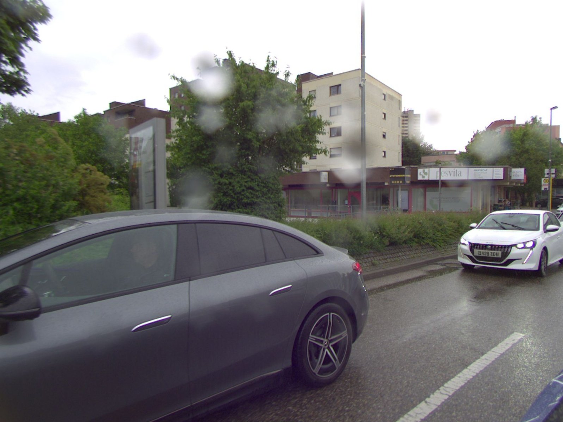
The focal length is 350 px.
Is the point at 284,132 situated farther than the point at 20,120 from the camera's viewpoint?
No

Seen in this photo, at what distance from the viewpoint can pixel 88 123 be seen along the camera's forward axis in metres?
40.0

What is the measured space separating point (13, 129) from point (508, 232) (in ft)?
209

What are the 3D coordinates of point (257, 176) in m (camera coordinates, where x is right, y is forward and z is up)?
(-0.57, 8.27, 0.79)

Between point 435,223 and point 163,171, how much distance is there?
28.3 ft

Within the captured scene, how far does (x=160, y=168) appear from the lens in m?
5.89

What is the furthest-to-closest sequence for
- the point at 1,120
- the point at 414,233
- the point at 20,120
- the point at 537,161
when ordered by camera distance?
the point at 1,120
the point at 20,120
the point at 537,161
the point at 414,233

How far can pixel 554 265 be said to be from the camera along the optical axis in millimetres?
8745

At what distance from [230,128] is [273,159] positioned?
1687 mm

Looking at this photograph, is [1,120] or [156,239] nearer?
[156,239]

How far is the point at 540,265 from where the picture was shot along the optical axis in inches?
289

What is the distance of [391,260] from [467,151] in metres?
47.3

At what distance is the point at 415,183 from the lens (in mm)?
26096

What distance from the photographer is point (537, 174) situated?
136 feet

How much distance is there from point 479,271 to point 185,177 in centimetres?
728

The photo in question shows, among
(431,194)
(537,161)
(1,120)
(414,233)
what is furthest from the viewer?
(1,120)

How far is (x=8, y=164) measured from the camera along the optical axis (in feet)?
17.7

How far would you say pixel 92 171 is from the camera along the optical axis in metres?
7.45

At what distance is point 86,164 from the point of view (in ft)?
26.8

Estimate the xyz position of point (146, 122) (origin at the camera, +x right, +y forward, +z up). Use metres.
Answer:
(-2.34, 6.06, 1.47)

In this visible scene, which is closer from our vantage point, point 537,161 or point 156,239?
point 156,239

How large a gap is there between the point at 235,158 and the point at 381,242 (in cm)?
441

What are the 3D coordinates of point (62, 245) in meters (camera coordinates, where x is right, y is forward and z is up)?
(-1.21, 1.93, -0.19)
